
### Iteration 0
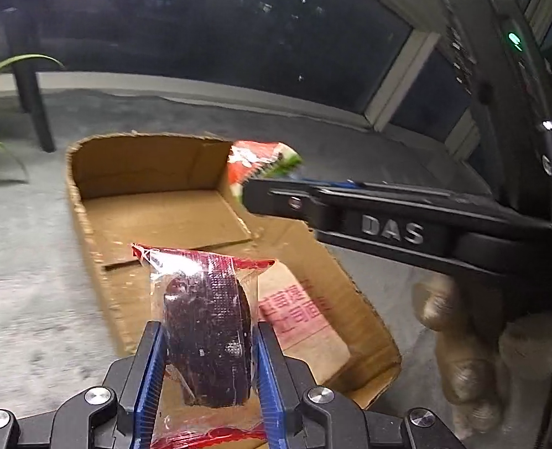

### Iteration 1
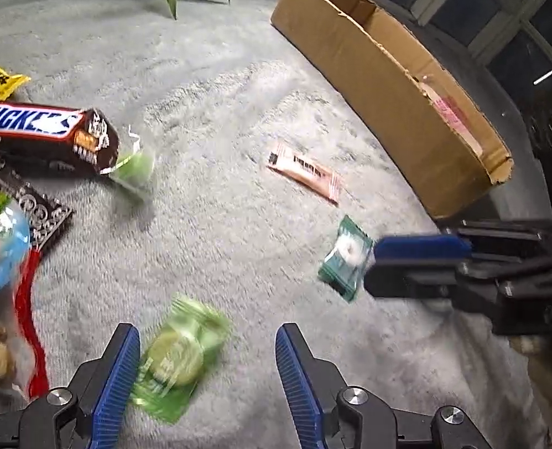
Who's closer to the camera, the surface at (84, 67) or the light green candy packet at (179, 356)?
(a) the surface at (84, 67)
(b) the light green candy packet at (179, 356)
b

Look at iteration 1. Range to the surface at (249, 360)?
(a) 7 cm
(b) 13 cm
b

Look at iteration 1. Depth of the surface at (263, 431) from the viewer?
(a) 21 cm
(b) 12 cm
b

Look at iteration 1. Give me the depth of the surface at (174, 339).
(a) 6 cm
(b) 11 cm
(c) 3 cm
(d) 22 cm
b

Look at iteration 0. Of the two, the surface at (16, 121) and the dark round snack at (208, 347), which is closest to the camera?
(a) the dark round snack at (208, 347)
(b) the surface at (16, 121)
a

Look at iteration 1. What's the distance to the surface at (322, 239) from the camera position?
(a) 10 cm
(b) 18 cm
b

